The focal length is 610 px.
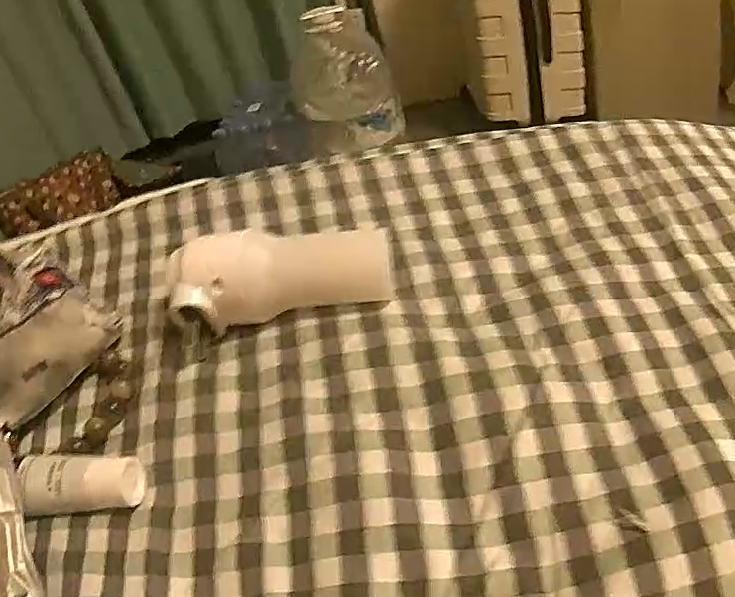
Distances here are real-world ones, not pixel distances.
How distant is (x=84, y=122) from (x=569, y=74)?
1402mm

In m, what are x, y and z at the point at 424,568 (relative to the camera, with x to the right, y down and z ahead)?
(0.020, 0.085, 0.181)

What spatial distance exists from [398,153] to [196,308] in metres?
0.154

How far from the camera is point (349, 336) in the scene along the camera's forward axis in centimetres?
25.7

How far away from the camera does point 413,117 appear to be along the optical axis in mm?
1760

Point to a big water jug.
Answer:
[343,82]

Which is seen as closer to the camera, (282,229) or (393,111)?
(282,229)

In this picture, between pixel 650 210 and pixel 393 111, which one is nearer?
pixel 650 210

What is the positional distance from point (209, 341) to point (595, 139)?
0.770ft

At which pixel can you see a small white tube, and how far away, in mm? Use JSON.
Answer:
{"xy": [80, 484], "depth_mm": 210}

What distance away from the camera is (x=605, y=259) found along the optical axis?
26.9cm

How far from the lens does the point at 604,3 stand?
129.1 centimetres

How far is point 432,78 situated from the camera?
5.967ft

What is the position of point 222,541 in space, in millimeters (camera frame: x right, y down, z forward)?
(-50, 85, 198)

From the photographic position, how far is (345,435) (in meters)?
0.221

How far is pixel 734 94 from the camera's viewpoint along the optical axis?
160.5 cm

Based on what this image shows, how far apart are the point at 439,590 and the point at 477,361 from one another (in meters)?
0.093

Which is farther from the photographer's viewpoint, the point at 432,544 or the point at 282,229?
the point at 282,229

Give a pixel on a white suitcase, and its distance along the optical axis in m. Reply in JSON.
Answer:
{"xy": [522, 13], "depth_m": 1.336}

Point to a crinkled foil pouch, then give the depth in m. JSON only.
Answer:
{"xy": [26, 335], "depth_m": 0.244}

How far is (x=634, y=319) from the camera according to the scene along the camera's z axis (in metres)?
0.241

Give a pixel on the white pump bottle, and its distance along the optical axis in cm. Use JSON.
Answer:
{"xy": [279, 281], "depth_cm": 25.9}
